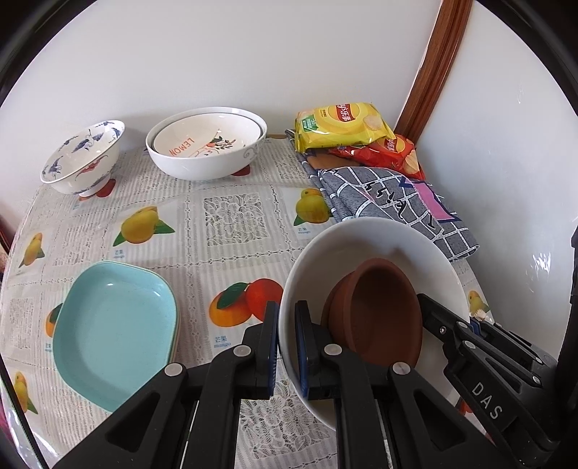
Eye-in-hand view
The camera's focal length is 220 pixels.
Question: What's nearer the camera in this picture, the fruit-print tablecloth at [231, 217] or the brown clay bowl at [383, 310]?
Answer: The brown clay bowl

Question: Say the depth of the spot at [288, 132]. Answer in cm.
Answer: 42.9 cm

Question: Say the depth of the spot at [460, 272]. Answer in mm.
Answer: 312 mm

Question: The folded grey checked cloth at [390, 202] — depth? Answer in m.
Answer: 0.314 m

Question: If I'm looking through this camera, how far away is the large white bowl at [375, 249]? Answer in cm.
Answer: 13.4 cm

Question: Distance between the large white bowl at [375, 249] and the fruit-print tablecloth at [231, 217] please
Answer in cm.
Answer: 20.5 cm

